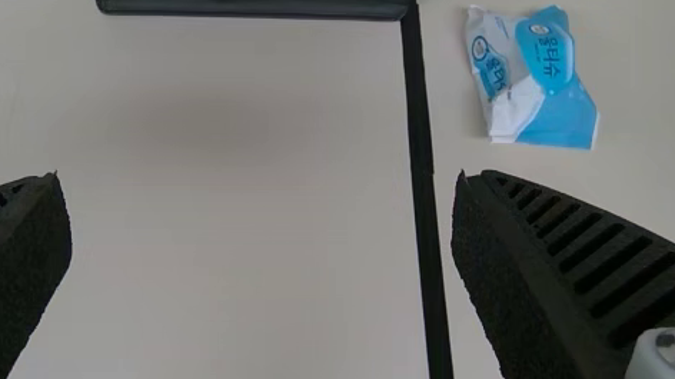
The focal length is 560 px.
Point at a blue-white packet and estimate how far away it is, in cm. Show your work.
Position in the image: (536, 102)
Opposite edges: (479, 90), (574, 66)
Size in the image = √((574 − 479)² + (90 − 66)²) = 98 px
Physical size ≈ 7.9 cm
Distance = focal length × physical size / size in the image = 560 × 7.9 / 98 = 45.1 cm
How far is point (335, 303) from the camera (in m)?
0.43
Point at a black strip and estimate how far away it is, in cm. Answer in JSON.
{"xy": [412, 56], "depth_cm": 52.3}
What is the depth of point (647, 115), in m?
0.50
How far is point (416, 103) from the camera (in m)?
0.50
